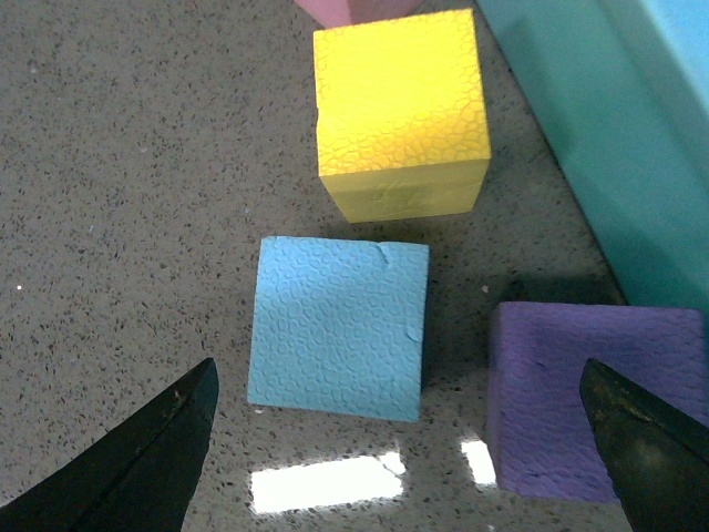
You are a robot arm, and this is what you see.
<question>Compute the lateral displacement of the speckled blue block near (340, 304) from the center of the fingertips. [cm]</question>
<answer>Left: 1.3 centimetres.</answer>
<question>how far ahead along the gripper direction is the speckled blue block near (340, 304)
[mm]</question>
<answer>44 millimetres.</answer>
